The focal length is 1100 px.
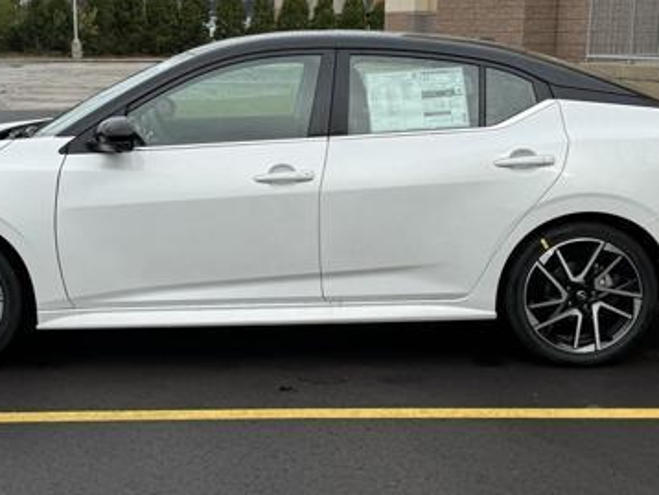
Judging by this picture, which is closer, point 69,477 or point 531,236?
point 69,477

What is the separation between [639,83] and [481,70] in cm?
1250

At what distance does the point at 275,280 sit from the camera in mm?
5231

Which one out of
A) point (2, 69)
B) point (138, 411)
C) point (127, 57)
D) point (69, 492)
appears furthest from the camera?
point (127, 57)

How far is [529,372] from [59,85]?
25.6 metres

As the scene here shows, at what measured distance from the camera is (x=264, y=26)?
5551 centimetres

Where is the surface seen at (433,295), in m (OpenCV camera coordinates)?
(0.50, 0.23, 5.34)

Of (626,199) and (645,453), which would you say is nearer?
(645,453)

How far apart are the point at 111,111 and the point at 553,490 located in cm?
264

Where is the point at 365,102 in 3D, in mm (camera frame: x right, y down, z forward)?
(172, -700, 5310)

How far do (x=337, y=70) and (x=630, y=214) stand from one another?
1556mm

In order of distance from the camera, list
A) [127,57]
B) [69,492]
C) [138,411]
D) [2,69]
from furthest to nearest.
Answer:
[127,57] > [2,69] > [138,411] > [69,492]

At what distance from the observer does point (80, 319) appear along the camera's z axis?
5160 millimetres

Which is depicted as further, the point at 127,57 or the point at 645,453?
the point at 127,57

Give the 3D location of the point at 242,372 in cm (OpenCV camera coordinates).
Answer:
(-42, 60, 532)

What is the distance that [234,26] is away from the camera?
5749 cm

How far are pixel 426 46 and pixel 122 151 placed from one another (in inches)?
62.2

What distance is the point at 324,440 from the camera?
176 inches

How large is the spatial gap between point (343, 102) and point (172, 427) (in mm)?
1764

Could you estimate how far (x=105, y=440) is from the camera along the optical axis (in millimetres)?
4438

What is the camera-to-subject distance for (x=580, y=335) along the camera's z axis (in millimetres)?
5427

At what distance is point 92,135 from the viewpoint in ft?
16.8

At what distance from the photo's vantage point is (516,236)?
5297 mm
